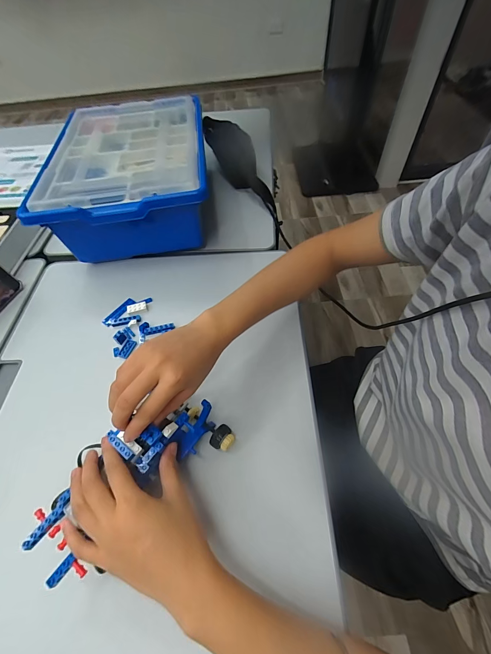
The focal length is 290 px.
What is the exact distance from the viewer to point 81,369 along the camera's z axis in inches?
19.02

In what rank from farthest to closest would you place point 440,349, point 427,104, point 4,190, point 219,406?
1. point 427,104
2. point 4,190
3. point 219,406
4. point 440,349

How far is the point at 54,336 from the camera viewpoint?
500 mm

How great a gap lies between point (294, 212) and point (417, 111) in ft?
3.996

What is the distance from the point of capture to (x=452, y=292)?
0.296m

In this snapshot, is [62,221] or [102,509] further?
[62,221]

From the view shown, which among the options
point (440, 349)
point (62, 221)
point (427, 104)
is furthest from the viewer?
point (427, 104)

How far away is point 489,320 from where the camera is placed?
0.852ft

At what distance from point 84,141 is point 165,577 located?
72.2 centimetres

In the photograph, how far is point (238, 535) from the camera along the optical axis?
319 mm

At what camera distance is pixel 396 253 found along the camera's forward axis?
34.7cm

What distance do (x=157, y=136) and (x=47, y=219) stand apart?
279 mm

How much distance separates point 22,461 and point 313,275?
0.470 meters

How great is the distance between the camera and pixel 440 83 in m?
1.749

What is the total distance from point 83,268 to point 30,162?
499 mm

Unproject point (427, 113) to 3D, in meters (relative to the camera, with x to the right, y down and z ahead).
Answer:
(1.203, -1.411, 1.921)

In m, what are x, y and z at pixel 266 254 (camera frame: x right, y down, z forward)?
(0.041, -0.144, 0.579)

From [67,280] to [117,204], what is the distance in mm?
204

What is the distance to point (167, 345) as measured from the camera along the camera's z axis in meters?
0.299

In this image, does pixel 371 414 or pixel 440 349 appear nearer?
pixel 440 349

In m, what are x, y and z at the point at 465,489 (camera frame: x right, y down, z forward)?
(0.208, 0.154, 0.275)

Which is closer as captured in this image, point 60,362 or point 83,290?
point 60,362

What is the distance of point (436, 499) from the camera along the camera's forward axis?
320 millimetres
